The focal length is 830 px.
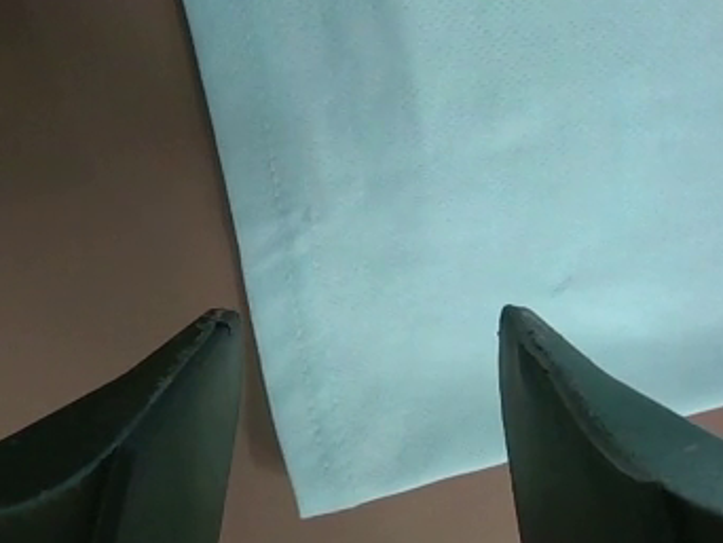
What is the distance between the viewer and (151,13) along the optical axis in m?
0.159

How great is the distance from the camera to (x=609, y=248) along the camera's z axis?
21.6 centimetres

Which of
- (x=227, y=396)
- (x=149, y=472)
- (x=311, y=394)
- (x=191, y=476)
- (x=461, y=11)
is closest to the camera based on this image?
(x=149, y=472)

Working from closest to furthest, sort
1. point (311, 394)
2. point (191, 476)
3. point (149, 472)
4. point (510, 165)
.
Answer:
point (149, 472)
point (191, 476)
point (510, 165)
point (311, 394)

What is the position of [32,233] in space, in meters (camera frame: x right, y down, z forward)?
(-0.072, -0.008, 0.179)

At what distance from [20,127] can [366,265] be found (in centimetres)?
8.4

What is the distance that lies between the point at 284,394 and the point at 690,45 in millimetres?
131

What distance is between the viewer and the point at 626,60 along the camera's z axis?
0.186 metres

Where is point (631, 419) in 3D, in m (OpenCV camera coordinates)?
(0.030, 0.017, 0.094)

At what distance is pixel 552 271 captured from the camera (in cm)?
21.6

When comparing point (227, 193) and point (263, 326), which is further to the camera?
point (263, 326)

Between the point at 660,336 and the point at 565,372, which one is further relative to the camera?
the point at 660,336

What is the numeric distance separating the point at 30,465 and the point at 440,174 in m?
0.129

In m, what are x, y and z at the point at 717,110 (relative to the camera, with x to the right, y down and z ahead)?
(0.087, -0.039, 0.199)

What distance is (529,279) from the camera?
0.215m

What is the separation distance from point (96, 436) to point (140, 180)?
9.7cm

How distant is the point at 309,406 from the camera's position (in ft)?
0.726

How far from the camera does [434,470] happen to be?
0.765 ft

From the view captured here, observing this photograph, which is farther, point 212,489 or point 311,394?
point 311,394

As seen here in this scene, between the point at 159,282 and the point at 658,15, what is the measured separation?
12.9 centimetres

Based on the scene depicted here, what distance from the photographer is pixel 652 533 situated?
0.069 m

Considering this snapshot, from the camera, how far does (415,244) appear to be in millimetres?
201

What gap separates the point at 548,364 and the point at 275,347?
10.5cm
